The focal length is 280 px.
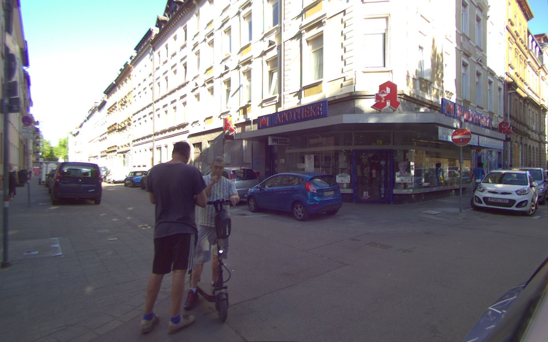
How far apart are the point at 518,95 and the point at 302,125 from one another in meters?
23.6

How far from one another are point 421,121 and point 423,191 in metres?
4.12

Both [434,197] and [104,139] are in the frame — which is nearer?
[434,197]

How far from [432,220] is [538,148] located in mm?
33145

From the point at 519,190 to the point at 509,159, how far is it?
16.4 meters

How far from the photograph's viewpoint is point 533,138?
28526mm

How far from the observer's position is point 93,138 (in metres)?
68.1

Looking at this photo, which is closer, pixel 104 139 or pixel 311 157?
pixel 311 157

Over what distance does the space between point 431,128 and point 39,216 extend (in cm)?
1478

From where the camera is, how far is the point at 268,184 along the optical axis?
396 inches

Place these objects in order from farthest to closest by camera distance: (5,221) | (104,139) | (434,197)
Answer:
(104,139), (434,197), (5,221)

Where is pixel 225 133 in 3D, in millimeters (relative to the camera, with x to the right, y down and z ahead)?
(-2824, -2069, 17903)

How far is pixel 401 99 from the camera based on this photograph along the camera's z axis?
11.4 m

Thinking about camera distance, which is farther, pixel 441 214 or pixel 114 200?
pixel 114 200

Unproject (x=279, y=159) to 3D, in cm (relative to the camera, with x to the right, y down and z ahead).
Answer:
(48, -42, 1510)

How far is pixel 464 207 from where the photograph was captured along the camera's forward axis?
10480mm

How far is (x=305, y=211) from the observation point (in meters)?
8.52

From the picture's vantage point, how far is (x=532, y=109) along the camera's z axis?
29.2 metres

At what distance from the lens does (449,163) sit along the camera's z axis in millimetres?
16370

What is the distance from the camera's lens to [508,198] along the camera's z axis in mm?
9390

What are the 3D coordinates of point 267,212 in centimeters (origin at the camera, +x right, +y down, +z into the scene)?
(-9, 155, 1019)

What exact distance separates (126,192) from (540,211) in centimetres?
2066

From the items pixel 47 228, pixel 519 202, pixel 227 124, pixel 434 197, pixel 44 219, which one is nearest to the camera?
pixel 47 228
